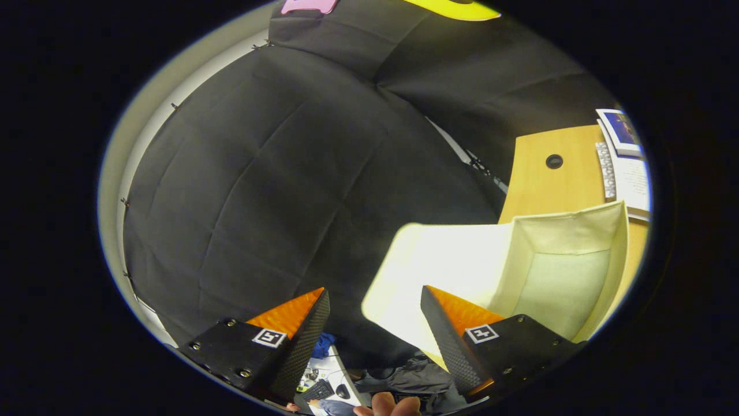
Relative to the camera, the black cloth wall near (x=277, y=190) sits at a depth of 562 mm.
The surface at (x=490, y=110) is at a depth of 484 mm.
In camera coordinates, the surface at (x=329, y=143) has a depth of 623 mm.
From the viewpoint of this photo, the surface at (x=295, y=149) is 578 mm away.
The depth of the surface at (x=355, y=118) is 644 mm.
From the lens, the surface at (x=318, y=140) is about 605 mm away.
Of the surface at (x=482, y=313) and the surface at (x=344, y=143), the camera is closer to the surface at (x=482, y=313).
